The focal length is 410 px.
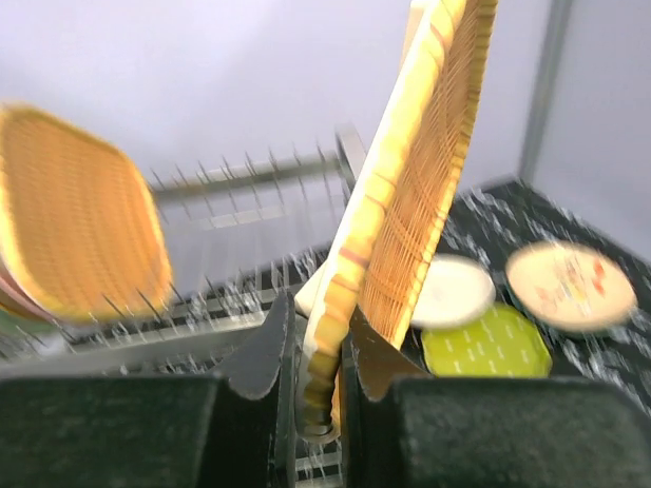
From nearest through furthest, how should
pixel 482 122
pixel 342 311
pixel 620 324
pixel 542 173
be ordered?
pixel 342 311 < pixel 620 324 < pixel 482 122 < pixel 542 173

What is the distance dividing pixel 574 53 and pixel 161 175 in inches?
32.67

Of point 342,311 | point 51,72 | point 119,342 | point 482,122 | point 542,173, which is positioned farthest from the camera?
point 542,173

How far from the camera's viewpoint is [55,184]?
1.225ft

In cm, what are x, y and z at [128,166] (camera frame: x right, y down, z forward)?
(-22.5, -8.9, 47.1)

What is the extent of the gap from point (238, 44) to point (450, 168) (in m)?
0.497

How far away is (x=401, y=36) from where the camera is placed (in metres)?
0.724

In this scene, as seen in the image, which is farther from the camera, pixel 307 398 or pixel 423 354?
pixel 423 354

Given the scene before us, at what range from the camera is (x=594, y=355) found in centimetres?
65.1

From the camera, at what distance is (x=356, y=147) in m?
0.427

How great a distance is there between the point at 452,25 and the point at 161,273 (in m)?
0.429

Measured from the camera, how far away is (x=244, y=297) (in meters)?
0.852

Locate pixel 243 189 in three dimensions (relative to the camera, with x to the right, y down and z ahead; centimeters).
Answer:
(-10.5, -7.0, 53.0)

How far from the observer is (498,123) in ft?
3.058

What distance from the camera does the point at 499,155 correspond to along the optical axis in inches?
39.14

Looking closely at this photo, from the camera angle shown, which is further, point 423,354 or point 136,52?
point 423,354

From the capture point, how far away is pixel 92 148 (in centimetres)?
42.7

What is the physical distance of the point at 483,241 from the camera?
885mm

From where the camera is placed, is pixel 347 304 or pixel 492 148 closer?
pixel 347 304

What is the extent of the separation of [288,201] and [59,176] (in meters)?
0.493

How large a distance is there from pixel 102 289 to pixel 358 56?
1.853ft

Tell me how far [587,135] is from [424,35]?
930 millimetres

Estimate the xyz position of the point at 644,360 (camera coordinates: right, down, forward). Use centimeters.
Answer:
(50.2, 18.4, 63.2)
